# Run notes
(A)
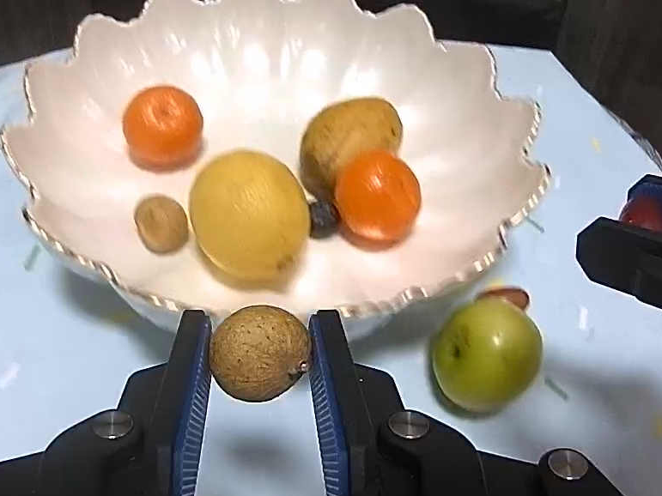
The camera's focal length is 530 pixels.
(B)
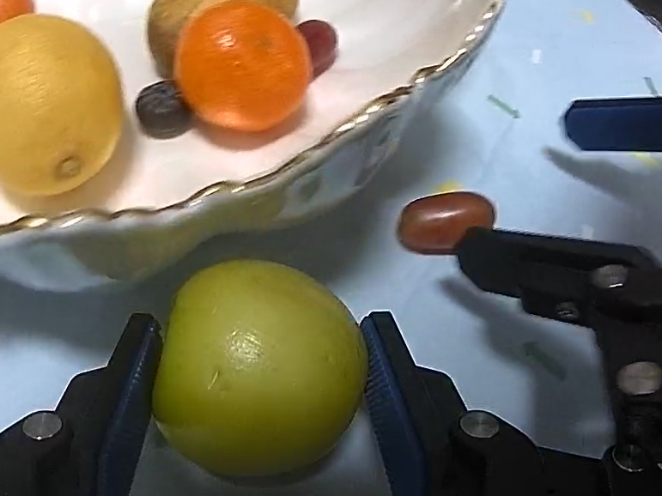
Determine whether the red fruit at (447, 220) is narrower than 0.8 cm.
No
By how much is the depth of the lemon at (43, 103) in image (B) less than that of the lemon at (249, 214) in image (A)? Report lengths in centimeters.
8.8 cm
